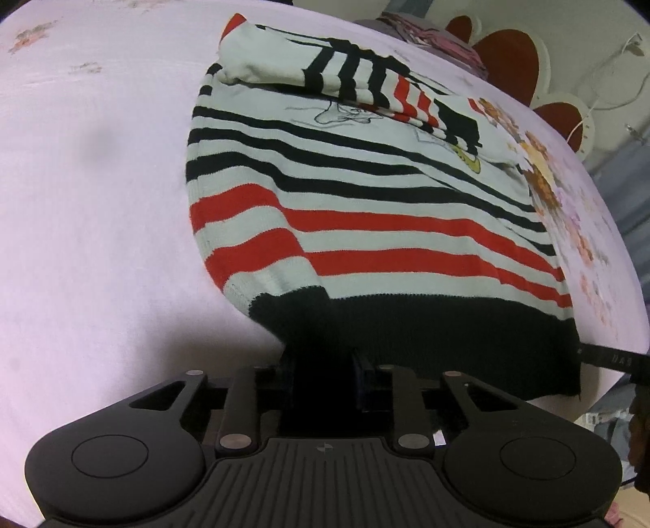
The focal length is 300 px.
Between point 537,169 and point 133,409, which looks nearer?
point 133,409

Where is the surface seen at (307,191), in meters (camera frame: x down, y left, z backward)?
(-0.063, 0.013, -0.206)

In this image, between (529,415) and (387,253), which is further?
(387,253)

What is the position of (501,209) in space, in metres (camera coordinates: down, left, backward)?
(-0.087, -0.214, -0.316)

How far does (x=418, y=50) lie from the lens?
0.567 metres

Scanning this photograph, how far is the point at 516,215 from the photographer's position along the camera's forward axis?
0.329 m

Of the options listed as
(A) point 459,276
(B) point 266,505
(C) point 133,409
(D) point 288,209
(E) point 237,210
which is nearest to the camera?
(B) point 266,505

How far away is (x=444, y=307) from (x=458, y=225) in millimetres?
80

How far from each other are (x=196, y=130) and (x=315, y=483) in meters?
0.231

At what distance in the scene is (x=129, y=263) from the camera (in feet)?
0.455

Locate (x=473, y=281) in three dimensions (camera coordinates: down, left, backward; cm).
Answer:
(0.0, -11.7, -22.1)

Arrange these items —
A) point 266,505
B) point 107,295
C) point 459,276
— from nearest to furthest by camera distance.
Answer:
point 266,505 → point 107,295 → point 459,276

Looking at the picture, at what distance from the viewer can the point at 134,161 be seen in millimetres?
165

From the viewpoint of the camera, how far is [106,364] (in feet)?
0.372

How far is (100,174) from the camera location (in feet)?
0.496

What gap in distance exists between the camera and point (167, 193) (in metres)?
0.165

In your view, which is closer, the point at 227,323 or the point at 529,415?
the point at 529,415

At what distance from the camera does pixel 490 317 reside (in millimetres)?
215

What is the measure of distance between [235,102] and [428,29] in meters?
1.267

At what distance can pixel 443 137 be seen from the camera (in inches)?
13.07

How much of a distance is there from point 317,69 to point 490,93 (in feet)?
2.096

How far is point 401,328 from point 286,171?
134 millimetres

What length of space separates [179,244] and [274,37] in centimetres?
34.8
